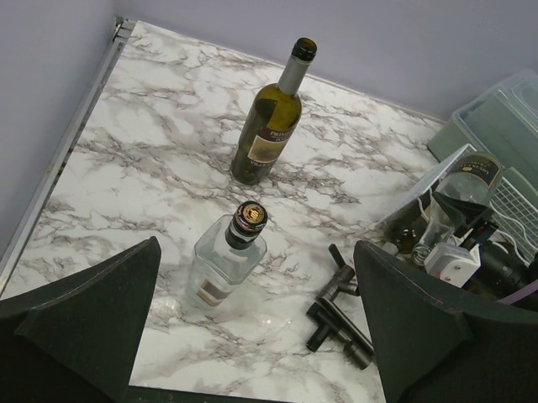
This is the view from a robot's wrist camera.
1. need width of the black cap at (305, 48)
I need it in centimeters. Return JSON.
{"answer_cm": 2.7}
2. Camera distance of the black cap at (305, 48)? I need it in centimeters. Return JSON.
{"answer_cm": 39.2}
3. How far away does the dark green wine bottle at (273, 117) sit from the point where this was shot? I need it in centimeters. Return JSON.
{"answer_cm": 47.3}
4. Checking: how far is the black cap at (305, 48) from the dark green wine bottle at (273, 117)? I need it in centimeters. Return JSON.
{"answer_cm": 10.8}
